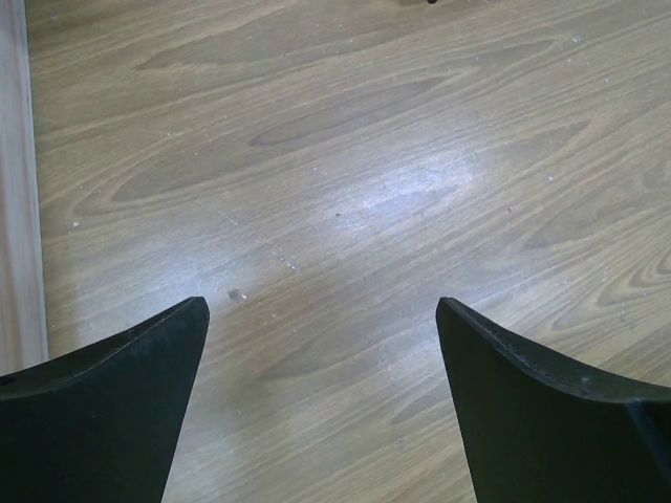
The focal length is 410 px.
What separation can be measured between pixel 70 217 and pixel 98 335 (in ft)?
0.251

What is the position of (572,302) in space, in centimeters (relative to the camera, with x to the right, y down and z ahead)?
(18.4, 3.6, 31.9)

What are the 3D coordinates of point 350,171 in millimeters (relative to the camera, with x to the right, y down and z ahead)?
(9, -61, 293)

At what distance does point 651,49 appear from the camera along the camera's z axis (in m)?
0.352

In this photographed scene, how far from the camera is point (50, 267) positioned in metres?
0.251

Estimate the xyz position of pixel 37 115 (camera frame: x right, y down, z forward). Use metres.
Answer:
(-0.190, -0.089, 0.256)

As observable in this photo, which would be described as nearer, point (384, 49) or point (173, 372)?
point (173, 372)

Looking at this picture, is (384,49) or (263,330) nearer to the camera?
(263,330)

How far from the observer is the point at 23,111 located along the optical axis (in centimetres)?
24.6

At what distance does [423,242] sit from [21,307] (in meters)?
0.251

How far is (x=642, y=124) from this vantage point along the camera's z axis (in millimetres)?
345

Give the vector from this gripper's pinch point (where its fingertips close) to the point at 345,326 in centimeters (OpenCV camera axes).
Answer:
(1.1, 3.0, 13.5)

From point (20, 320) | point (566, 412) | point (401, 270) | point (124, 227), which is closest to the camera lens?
point (566, 412)

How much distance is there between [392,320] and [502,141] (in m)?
0.164

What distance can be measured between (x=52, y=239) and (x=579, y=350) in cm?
38.1

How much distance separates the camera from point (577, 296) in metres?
0.320

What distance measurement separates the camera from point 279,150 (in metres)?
0.284

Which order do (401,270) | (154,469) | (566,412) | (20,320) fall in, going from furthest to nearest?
1. (401,270)
2. (20,320)
3. (154,469)
4. (566,412)

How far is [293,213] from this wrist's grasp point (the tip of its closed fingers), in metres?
0.144

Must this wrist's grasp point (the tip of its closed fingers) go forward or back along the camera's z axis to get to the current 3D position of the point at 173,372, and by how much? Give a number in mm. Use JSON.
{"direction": "back", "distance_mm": 28}

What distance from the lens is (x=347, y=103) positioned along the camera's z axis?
0.971ft

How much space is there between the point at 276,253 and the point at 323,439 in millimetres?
130

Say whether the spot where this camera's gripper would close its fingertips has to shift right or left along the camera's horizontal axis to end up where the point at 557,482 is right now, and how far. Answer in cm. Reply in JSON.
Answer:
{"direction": "right", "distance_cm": 4.5}

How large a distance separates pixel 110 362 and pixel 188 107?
0.229 meters

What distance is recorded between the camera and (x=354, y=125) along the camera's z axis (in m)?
0.296

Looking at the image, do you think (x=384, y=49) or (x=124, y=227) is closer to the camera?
(x=124, y=227)

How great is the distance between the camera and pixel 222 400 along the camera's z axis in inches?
10.43
